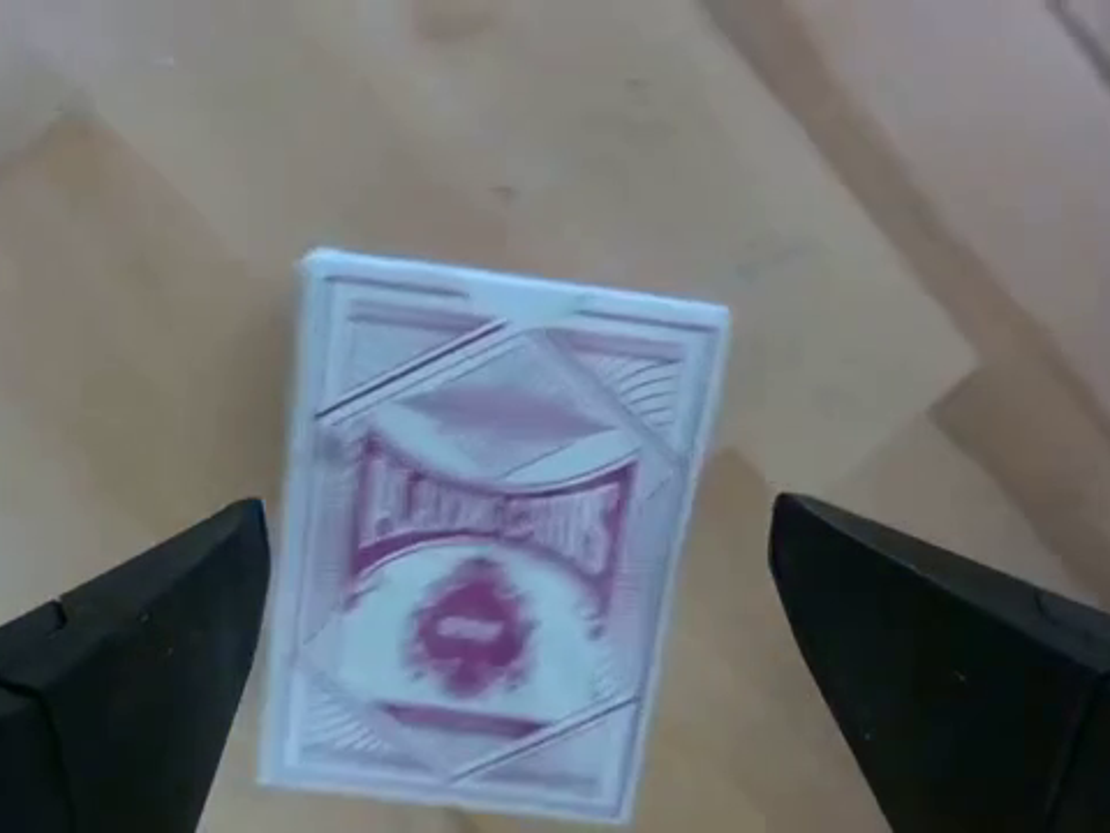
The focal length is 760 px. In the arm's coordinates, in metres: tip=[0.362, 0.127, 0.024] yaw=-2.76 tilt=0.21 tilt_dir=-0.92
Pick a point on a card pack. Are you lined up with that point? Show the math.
Card pack: pixel (496, 544)
Spot straight below the gripper: (537, 520)
Gap right in the picture ≈ -0.007 m
Gap up in the picture ≈ -0.005 m
Picture right, in the arm's axes = (cos(yaw), sin(yaw)) = (cos(-2.76), sin(-2.76)) = (-0.928, -0.372)
Picture up, in the arm's axes = (-sin(yaw), cos(yaw)) = (0.372, -0.928)
Move = gap right × picture right + gap up × picture up = -0.007 × (-0.928, -0.372) + (-0.005) × (0.372, -0.928) = (0.005, 0.007) m
Target = tip + move = (0.362, 0.127) + (0.005, 0.007) = (0.367, 0.134) m
Length of the move = √(0.005² + 0.007²) = 0.009 m
Lined up (within 0.02 m)? 0.009 < 0.02, so yes
